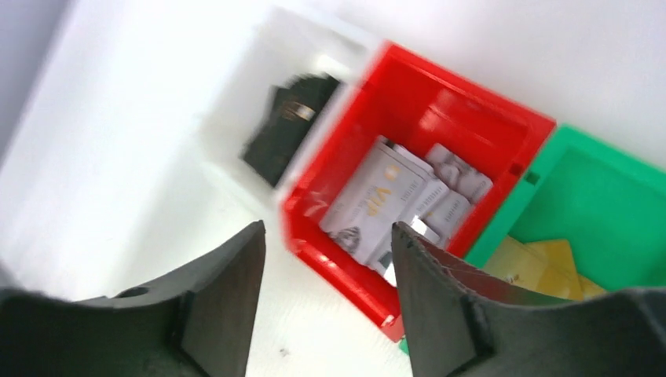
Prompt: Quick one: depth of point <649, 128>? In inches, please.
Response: 9.3 in.

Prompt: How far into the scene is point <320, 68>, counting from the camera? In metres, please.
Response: 0.338 m.

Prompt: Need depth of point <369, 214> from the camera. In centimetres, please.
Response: 28.3 cm.

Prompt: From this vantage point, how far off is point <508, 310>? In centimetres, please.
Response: 5.0 cm.

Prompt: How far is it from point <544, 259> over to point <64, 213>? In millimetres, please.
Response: 580 mm.

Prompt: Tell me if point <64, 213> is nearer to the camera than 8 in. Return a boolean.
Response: False

